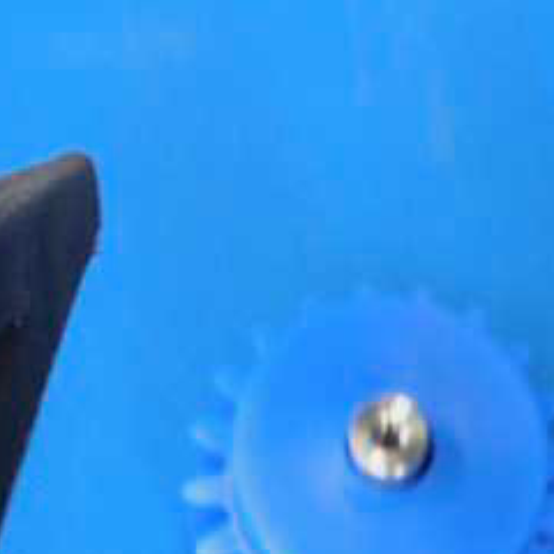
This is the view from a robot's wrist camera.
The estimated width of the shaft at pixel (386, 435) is 12 mm.
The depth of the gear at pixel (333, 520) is 220 mm.
